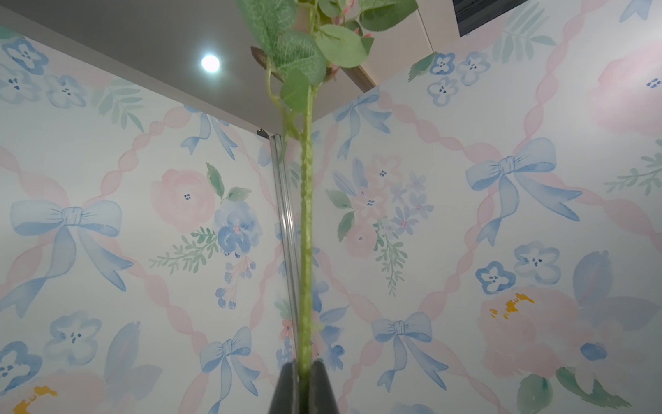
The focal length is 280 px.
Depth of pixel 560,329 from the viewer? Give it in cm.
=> 53.3 cm
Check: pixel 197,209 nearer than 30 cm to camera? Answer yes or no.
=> no
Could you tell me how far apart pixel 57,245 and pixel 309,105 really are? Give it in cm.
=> 51.7 cm
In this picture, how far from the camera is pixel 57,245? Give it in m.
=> 0.379 m
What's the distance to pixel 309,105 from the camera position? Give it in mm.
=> 85 mm
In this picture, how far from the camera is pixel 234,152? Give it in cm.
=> 75.0 cm
